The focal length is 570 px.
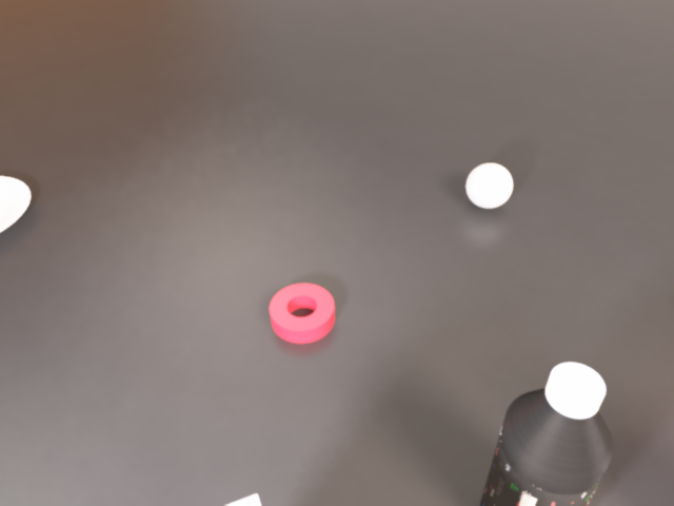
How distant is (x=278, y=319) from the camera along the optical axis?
0.593 meters

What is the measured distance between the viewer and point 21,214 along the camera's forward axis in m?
0.752

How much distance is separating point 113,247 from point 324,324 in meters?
0.311

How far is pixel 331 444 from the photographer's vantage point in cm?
50.7

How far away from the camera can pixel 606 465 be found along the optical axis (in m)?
0.358

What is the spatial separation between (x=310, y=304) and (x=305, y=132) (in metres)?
0.384

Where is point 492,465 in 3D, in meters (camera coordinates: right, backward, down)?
(0.111, -0.417, 0.152)

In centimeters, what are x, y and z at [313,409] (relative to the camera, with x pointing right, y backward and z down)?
(-2.2, -53.4, 14.5)

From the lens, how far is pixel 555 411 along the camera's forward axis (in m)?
0.349

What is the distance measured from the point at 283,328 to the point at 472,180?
1.027ft

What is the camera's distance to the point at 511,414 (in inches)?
15.01

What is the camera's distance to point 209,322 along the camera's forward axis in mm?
619

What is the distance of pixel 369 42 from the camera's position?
1.180m

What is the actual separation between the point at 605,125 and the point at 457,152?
23.9 centimetres

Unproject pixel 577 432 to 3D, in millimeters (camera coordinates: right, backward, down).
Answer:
(142, -346, 106)

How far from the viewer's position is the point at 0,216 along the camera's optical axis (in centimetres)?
76.9
